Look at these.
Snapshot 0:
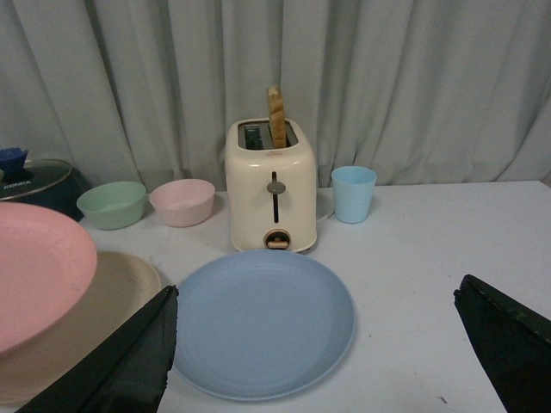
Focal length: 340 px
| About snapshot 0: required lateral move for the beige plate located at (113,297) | left |
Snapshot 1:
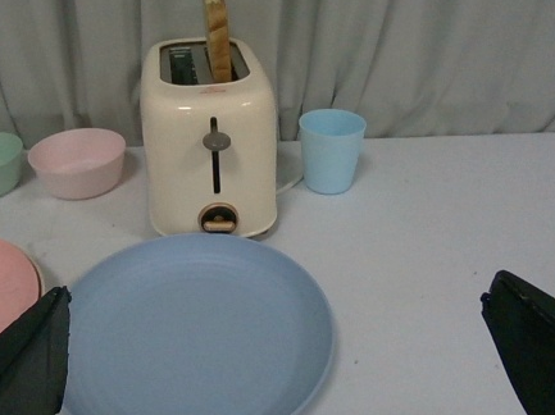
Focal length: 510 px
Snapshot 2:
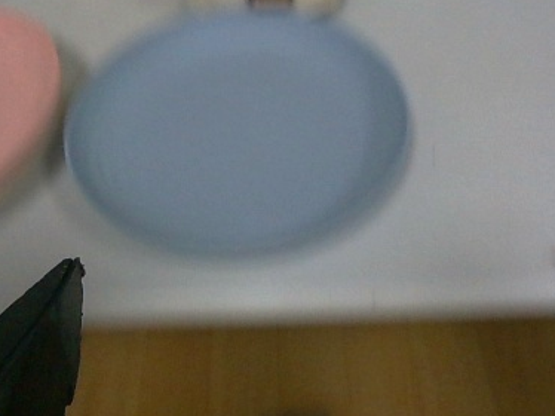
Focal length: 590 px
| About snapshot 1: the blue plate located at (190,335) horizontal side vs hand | left |
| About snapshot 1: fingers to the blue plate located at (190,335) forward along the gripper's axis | 0.226 m |
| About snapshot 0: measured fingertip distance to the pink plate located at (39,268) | 0.410 m |
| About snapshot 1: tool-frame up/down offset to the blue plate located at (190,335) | 0.261 m down |
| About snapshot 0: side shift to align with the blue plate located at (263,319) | 0.025 m left |
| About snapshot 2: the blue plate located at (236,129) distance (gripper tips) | 0.347 m |
